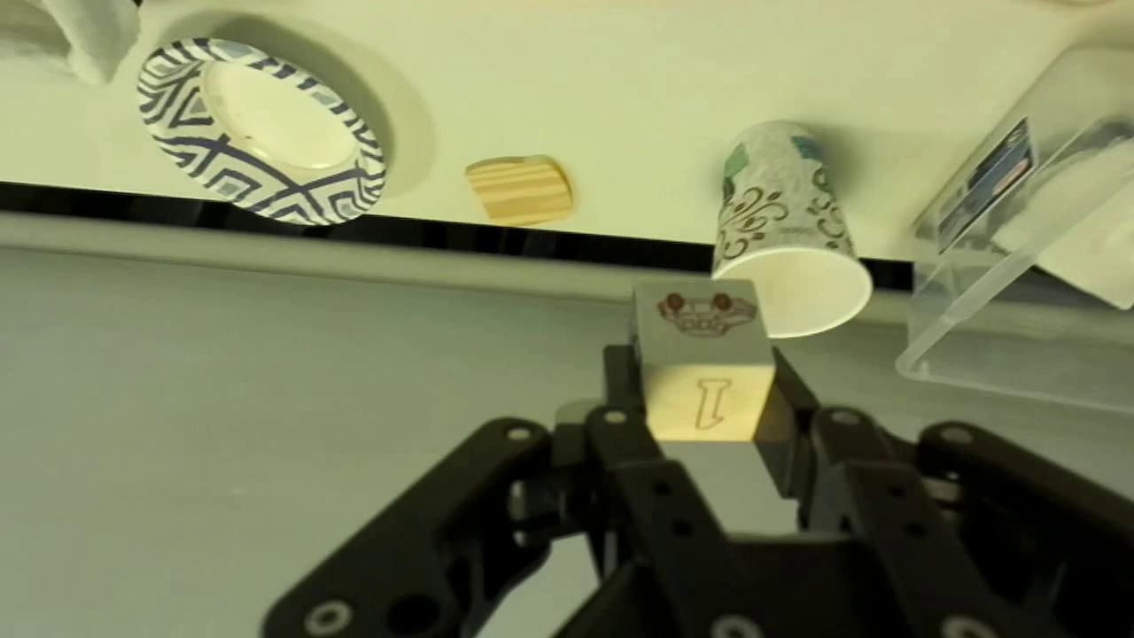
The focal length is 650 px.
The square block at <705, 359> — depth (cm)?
Maybe 14.4 cm.

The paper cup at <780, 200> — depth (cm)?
Maybe 35.5 cm.

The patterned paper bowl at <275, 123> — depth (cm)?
Maybe 44.5 cm.

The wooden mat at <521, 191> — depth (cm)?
Maybe 47.0 cm.

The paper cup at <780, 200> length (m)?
Looks like 0.128 m.

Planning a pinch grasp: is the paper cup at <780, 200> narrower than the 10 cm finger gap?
yes

